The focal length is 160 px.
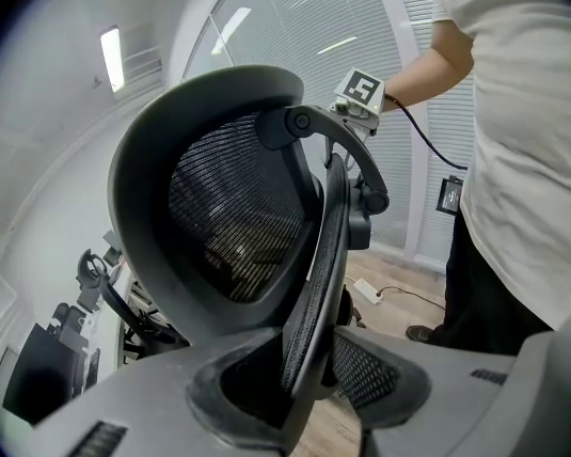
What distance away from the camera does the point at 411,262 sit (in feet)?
3.44

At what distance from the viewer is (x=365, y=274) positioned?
1.19m

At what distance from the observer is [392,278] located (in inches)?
41.43

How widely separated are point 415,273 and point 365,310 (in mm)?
518

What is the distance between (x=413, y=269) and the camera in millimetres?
1023

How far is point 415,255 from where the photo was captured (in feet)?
3.33

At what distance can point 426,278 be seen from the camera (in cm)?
91.1

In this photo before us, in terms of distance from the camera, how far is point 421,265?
981 millimetres

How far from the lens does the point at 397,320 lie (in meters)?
0.78

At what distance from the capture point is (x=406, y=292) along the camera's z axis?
0.91m

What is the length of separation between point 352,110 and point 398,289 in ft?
3.93

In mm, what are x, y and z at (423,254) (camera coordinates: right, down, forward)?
(1058, 180, 966)

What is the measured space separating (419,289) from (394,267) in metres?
0.29

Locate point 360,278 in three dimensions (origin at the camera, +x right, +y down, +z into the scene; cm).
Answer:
(61.0, 40.3, 118.3)

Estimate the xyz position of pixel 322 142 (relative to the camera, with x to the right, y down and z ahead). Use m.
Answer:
(0.075, -0.184, 0.317)
